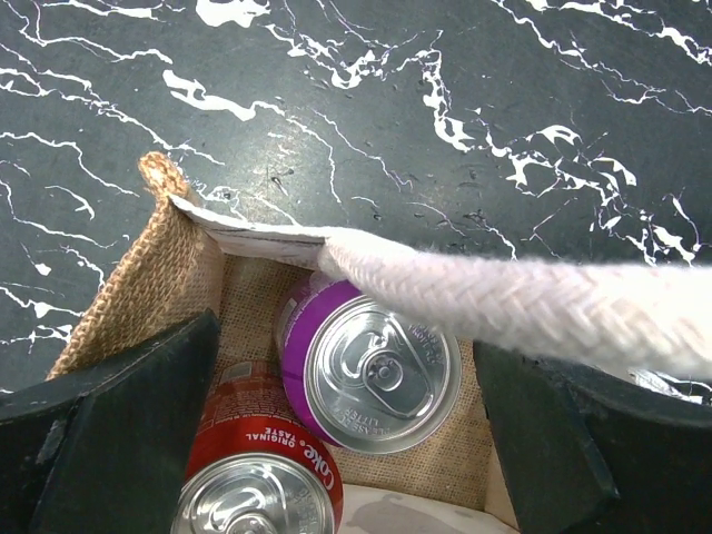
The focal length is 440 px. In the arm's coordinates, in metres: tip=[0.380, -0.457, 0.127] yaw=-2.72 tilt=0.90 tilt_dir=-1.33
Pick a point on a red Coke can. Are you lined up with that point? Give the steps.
Red Coke can: at (261, 484)
Where the gripper would land if lowered straight down: (342, 325)
Gap right in the picture: about -0.028 m
Gap up in the picture: about -0.048 m
Picture right, in the arm's axes = (cos(yaw), sin(yaw)) = (cos(-2.72), sin(-2.72)) = (-0.912, -0.409)
Picture up, in the arm's axes = (-sin(yaw), cos(yaw)) = (0.409, -0.912)
Move = gap right * picture right + gap up * picture up = -0.028 * (-0.912, -0.409) + (-0.048) * (0.409, -0.912) = (0.006, 0.055) m
New position = tip + move = (0.380, -0.457) + (0.006, 0.055) = (0.386, -0.402) m
Length of the move = sqrt(0.006^2 + 0.055^2) = 0.055 m
Lined up (within 0.02 m)? 0.055 >= 0.02, so no
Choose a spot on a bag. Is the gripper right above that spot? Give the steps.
Bag: at (168, 268)
Where the gripper would land if lowered straight down: (342, 325)
Gap right in the picture: about -0.051 m
Gap up in the picture: about 0.020 m
Picture right, in the arm's axes = (cos(yaw), sin(yaw)) = (cos(-2.72), sin(-2.72)) = (-0.912, -0.409)
Picture up, in the arm's axes = (-sin(yaw), cos(yaw)) = (0.409, -0.912)
Move = gap right * picture right + gap up * picture up = -0.051 * (-0.912, -0.409) + 0.020 * (0.409, -0.912) = (0.055, 0.003) m
New position = tip + move = (0.380, -0.457) + (0.055, 0.003) = (0.435, -0.454) m
Length of the move = sqrt(0.055^2 + 0.003^2) = 0.055 m
Lined up (within 0.02 m)? 0.055 >= 0.02, so no
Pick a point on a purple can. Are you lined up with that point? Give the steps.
Purple can: at (373, 368)
Where the gripper would land if lowered straight down: (342, 325)
Gap right in the picture: about 0.008 m
Gap up in the picture: about -0.014 m
Picture right, in the arm's axes = (cos(yaw), sin(yaw)) = (cos(-2.72), sin(-2.72)) = (-0.912, -0.409)
Picture up, in the arm's axes = (-sin(yaw), cos(yaw)) = (0.409, -0.912)
Move = gap right * picture right + gap up * picture up = 0.008 * (-0.912, -0.409) + (-0.014) * (0.409, -0.912) = (-0.013, 0.009) m
New position = tip + move = (0.380, -0.457) + (-0.013, 0.009) = (0.367, -0.448) m
Length of the move = sqrt((-0.013)^2 + 0.009^2) = 0.016 m
Lined up (within 0.02 m)? 0.016 < 0.02, so yes
